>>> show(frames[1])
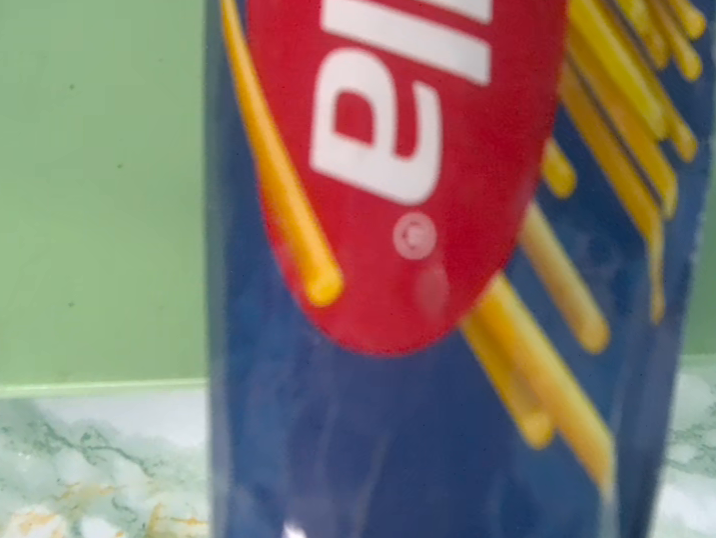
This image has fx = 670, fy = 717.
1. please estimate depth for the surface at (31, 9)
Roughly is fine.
140 millimetres.
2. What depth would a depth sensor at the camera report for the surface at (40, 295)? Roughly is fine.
126 millimetres.
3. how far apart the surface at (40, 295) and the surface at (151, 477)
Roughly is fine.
130 millimetres.
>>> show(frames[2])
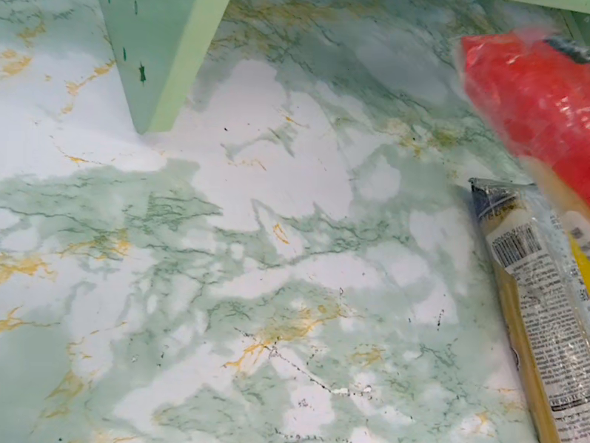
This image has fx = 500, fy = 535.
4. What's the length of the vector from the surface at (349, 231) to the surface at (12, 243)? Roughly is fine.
177 millimetres.
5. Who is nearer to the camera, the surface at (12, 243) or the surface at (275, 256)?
The surface at (12, 243).
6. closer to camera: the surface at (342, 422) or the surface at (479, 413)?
The surface at (342, 422).
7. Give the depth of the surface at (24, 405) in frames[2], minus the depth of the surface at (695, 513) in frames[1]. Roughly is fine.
-31 millimetres.
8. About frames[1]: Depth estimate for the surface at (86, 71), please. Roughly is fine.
135 millimetres.
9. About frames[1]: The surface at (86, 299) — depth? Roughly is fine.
125 millimetres.
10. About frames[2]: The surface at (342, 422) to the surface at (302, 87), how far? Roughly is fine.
194 millimetres.
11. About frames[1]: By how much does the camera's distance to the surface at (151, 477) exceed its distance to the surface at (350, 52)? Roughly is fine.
183 millimetres.
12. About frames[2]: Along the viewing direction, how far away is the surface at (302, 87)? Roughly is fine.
327 millimetres.
